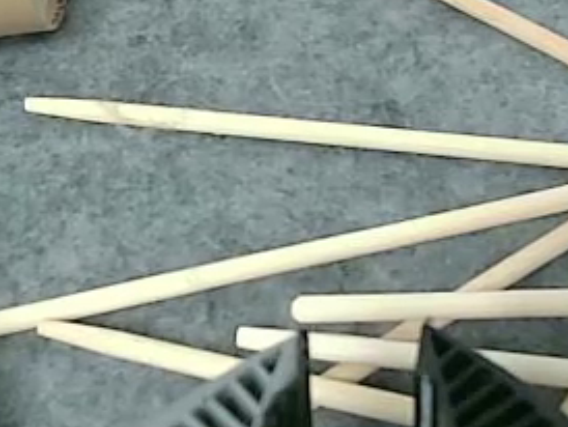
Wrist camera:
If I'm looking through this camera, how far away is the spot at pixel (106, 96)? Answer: 23.4 centimeters
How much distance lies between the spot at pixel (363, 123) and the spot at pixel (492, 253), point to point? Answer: 4.6 centimeters
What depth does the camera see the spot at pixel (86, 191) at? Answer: 22.3 centimeters
